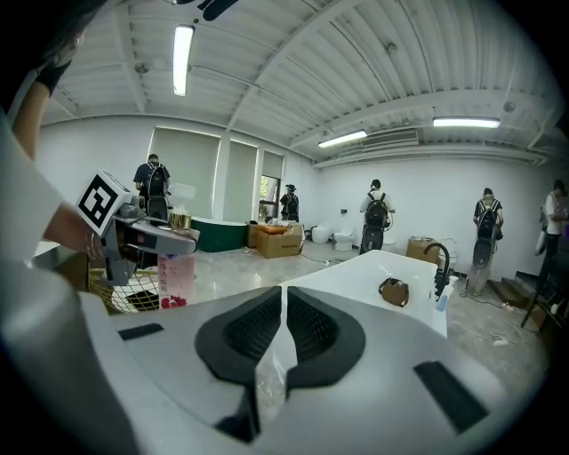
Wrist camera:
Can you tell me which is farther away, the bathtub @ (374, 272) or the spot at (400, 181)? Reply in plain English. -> That would be the spot at (400, 181).
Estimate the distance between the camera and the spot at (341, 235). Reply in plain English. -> Its depth is about 3.28m.
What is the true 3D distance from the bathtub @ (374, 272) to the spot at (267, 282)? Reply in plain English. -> It comes to 1.28m.
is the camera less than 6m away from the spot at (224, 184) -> Yes.
